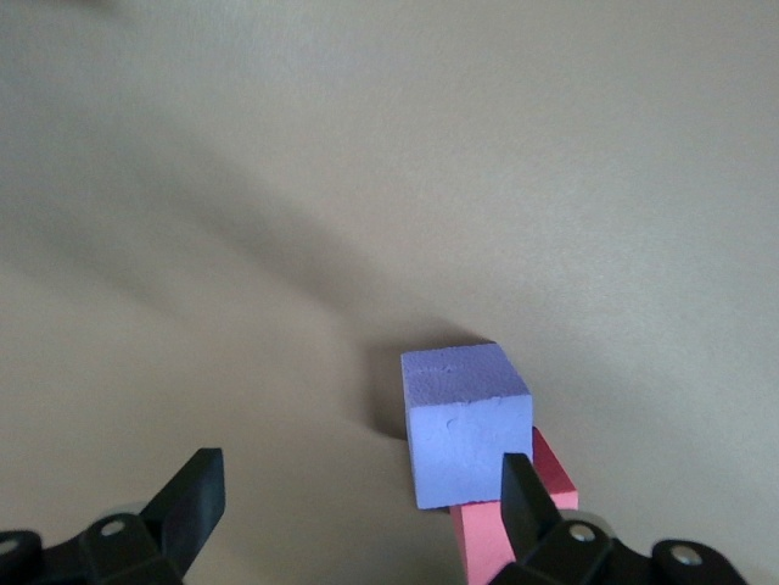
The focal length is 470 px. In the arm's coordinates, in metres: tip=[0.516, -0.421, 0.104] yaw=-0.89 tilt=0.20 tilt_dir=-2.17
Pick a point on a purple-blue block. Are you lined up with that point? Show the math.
Purple-blue block: at (469, 402)
Spot straight below the gripper: (363, 352)
Gap right in the image ≈ 0.048 m
Gap up in the image ≈ -0.003 m
Image right, in the arm's axes = (cos(yaw), sin(yaw)) = (cos(-0.89), sin(-0.89)) = (0.629, -0.777)
Image up, in the arm's axes = (-sin(yaw), cos(yaw)) = (0.777, 0.629)
Move = gap right × image right + gap up × image up = 0.048 × (0.629, -0.777) + (-0.003) × (0.777, 0.629) = (0.028, -0.039) m
Goal = tip + move = (0.516, -0.421) + (0.028, -0.039) = (0.544, -0.460) m
Distance to move = √(0.028² + (-0.039)²) = 0.048 m
Lined up (within 0.02 m)? 0.048 ≥ 0.02, so no
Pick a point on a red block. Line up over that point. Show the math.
Red block: at (482, 541)
Spot straight below the gripper: (363, 352)
Gap right in the image ≈ 0.058 m
Gap up in the image ≈ -0.084 m
Image right, in the arm's axes = (cos(yaw), sin(yaw)) = (cos(-0.89), sin(-0.89)) = (0.629, -0.777)
Image up, in the arm's axes = (-sin(yaw), cos(yaw)) = (0.777, 0.629)
Move = gap right × image right + gap up × image up = 0.058 × (0.629, -0.777) + (-0.084) × (0.777, 0.629) = (-0.029, -0.098) m
Goal = tip + move = (0.516, -0.421) + (-0.029, -0.098) = (0.487, -0.519) m
Distance to move = √((-0.029)² + (-0.098)²) = 0.102 m
Already lined up (within 0.02 m)? 0.102 ≥ 0.02, so no
